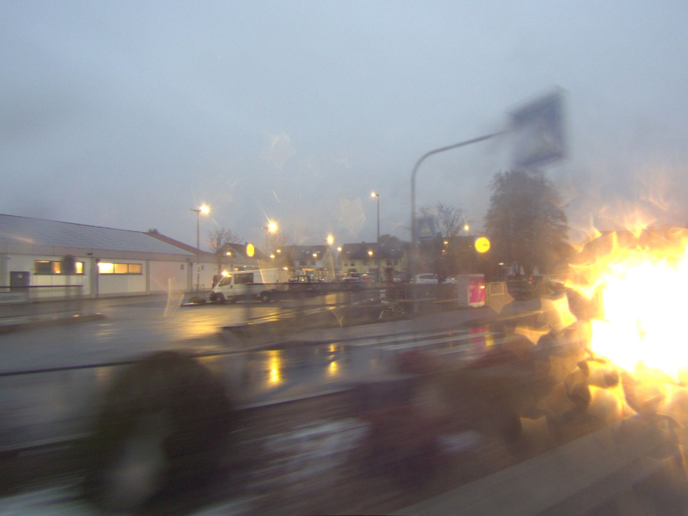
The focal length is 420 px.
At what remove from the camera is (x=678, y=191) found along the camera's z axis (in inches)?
334

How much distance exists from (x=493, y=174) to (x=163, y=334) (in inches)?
329

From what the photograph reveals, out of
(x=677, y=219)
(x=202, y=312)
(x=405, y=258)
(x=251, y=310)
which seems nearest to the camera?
(x=677, y=219)

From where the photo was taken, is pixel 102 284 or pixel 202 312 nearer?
pixel 202 312

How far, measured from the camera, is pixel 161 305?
4341 centimetres

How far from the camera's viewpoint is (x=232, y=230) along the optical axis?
31779 mm

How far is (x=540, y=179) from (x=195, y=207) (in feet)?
90.4

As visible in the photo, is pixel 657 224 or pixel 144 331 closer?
pixel 657 224

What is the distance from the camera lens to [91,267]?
3563 centimetres

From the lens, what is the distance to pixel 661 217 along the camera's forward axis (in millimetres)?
8653

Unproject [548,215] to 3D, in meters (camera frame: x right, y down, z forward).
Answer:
(2.43, -0.48, 4.93)

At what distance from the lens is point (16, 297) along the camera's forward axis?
516 inches

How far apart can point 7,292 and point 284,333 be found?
350 inches

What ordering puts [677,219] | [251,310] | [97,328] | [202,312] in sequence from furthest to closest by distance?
1. [202,312]
2. [97,328]
3. [251,310]
4. [677,219]

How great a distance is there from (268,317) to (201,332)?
5.73 ft

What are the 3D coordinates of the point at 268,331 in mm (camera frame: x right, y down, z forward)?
(-1851, 1730, 10461)

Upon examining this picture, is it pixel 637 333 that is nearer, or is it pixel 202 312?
pixel 637 333

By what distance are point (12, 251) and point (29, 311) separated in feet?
68.4

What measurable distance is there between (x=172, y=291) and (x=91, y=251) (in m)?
10.8

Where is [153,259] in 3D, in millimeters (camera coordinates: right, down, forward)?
(-18664, 170, 42383)

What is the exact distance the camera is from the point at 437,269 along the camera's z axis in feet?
105

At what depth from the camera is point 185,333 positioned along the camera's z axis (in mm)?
10283

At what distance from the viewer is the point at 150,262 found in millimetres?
41915
